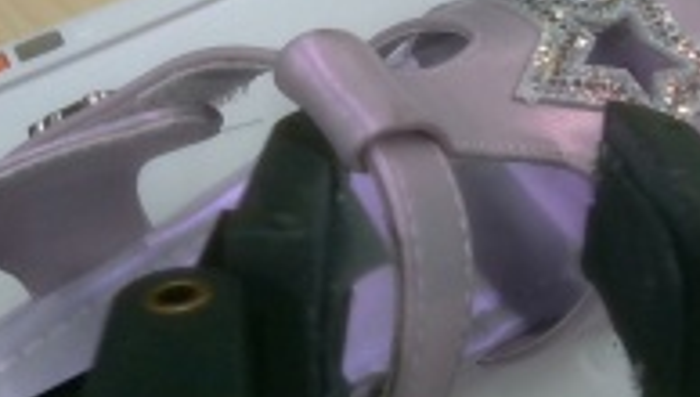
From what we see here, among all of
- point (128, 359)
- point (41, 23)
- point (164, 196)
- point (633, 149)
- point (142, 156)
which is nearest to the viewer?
point (128, 359)

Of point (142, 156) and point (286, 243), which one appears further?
point (142, 156)

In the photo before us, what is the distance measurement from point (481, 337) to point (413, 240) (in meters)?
0.06

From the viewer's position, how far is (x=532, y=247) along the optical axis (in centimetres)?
13.9

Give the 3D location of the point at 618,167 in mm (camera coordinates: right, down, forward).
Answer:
(30, -3, 87)

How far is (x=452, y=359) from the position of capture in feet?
0.29

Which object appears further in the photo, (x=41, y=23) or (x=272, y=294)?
(x=41, y=23)

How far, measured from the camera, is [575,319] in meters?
0.14

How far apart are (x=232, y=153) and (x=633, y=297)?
0.320 ft

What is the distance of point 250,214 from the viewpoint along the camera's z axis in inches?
2.89

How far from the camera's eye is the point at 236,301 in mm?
68

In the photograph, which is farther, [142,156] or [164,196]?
[164,196]

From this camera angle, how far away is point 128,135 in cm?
10.0

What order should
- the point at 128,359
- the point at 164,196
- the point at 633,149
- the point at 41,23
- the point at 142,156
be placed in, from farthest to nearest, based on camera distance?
1. the point at 41,23
2. the point at 164,196
3. the point at 142,156
4. the point at 633,149
5. the point at 128,359

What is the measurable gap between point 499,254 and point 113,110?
0.07 meters

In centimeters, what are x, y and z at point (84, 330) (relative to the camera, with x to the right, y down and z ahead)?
(-3.9, 1.9, 12.0)

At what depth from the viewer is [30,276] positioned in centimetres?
12.5

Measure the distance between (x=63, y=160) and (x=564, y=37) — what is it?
78 millimetres

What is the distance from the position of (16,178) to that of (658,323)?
0.08 m

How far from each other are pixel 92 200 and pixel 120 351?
61 mm

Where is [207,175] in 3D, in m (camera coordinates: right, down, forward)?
(-0.028, -0.005, 0.162)

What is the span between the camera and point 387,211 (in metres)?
0.07

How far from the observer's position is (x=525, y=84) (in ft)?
0.35
